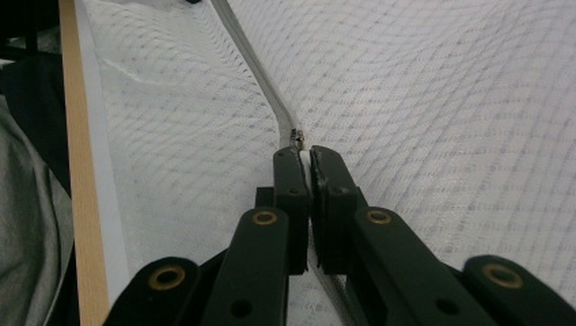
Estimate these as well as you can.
Compare the depth of point <211, 116> and point <497, 169>; which is closer to the camera?
Answer:
Point <497, 169>
When you look at this photo, can you tell me which of the two, the small metal slider or point <226, 55>, is positioned farther away from the camera that took it?
Answer:
Point <226, 55>
